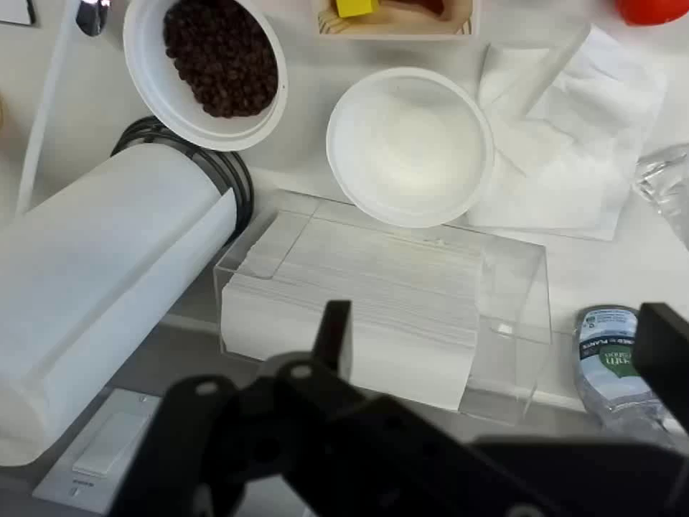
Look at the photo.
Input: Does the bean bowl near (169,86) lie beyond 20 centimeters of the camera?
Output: yes
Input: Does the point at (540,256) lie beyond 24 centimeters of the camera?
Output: yes
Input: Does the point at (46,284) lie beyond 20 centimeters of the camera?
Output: yes
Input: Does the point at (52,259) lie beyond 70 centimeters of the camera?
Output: no
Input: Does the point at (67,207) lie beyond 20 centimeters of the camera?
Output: yes
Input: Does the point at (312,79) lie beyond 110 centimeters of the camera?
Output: no
